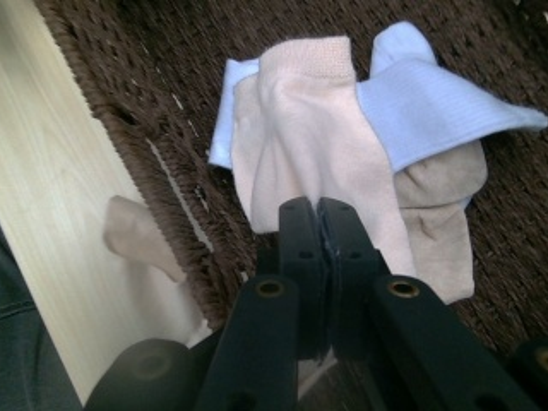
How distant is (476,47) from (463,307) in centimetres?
17.7

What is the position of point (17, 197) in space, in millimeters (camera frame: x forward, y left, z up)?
(306, 210, 6)

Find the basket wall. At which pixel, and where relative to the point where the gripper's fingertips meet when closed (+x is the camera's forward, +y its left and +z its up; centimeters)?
(151, 175), offset (6.2, 6.8, 2.0)

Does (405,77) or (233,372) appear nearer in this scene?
(233,372)

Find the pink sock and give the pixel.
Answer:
(303, 129)

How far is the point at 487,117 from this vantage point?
0.674 feet

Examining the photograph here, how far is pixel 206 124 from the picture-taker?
280mm

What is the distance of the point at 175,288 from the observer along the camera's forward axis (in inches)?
10.94

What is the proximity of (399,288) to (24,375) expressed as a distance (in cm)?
42.2

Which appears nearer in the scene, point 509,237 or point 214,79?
point 509,237

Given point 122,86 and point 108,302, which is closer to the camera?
point 122,86

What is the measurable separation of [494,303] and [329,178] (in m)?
0.17

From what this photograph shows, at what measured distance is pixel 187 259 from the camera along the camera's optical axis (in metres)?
0.16

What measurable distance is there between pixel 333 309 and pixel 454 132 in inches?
6.68

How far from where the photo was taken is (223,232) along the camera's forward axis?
21.7 cm

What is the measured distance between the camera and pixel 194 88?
0.28m

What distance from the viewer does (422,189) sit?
0.22m

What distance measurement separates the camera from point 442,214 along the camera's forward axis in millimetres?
223

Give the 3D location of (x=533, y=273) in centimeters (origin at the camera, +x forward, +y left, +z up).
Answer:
(23.4, -16.6, -4.3)
